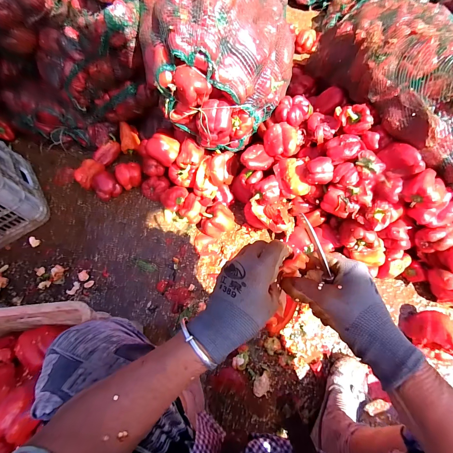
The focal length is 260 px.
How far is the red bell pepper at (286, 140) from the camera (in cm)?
72.8
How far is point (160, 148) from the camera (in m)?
0.807
